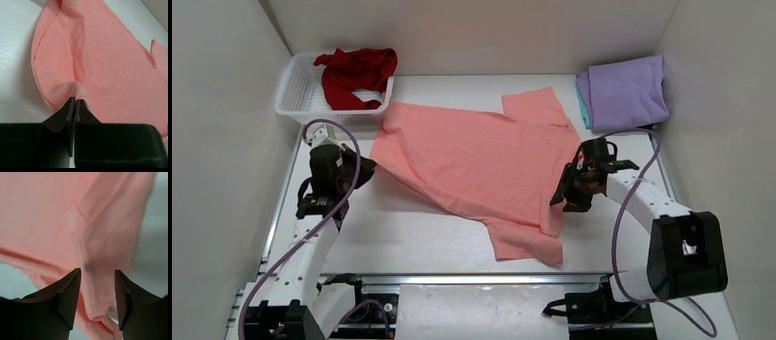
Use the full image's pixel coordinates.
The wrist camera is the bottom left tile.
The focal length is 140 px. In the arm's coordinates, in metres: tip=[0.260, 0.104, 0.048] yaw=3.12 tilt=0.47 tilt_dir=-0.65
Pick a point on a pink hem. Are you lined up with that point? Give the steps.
Pink hem: pixel (99, 263)
Where the gripper would land: (106, 259)
Error right in the image: about -0.008 m
Error up in the image: about -0.005 m
Image right, in the arm's axes = (cos(yaw), sin(yaw)) = (cos(3.12), sin(3.12)) = (-1.000, 0.022)
Image up, in the arm's axes = (-sin(yaw), cos(yaw)) = (-0.022, -1.000)
Move = error right * image right + error up * image up = -0.008 * (-1.000, 0.022) + (-0.005) * (-0.022, -1.000) = (0.008, 0.005) m
Target = tip + move = (0.260, 0.104) + (0.008, 0.005) = (0.268, 0.109) m
Length of the move = sqrt(0.008^2 + 0.005^2) = 0.009 m
Lined up (within 0.02 m)? 0.009 < 0.02, so yes
